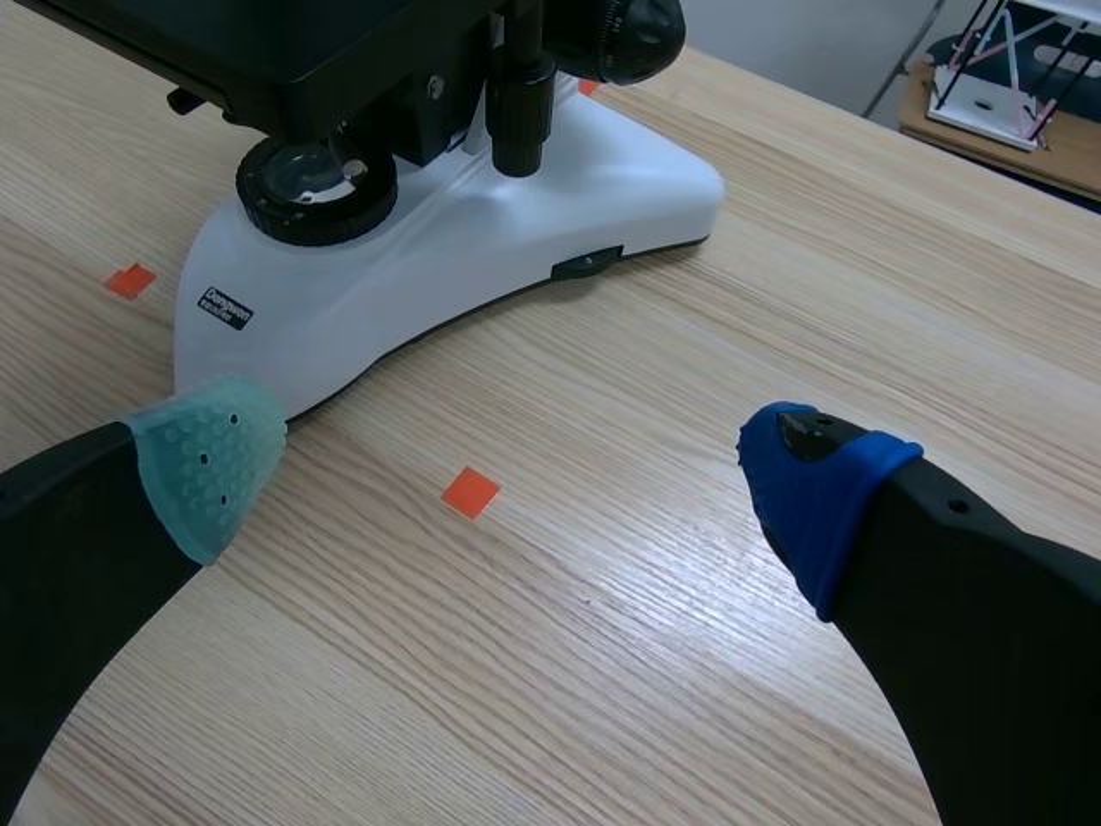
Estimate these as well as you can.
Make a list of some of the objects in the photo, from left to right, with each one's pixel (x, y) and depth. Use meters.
- orange square sticker: [131, 281], 0.344 m
- white and black microscope: [420, 166], 0.294 m
- orange square sticker: [472, 491], 0.302 m
- white metal stand: [1008, 116], 0.970 m

